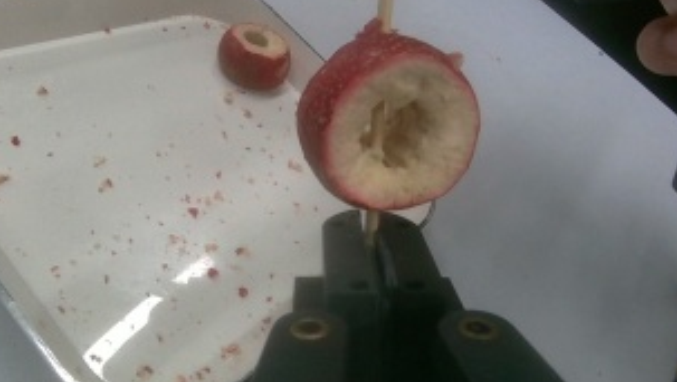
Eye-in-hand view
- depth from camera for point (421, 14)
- 32.8 cm
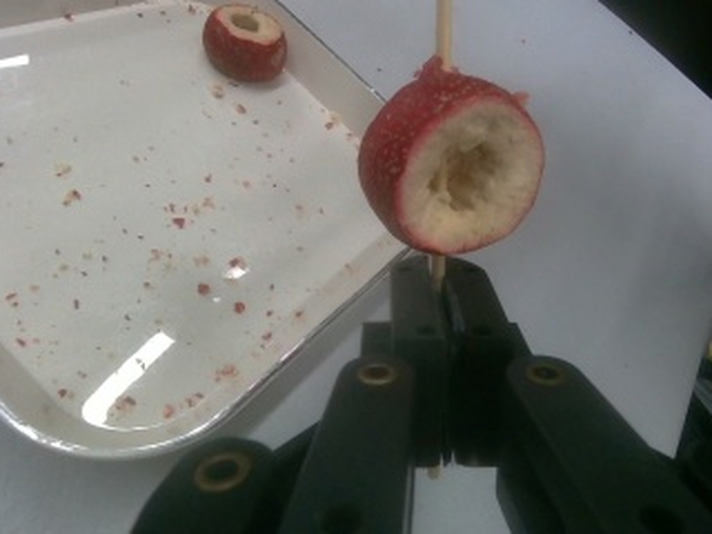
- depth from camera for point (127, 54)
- 17.3 cm
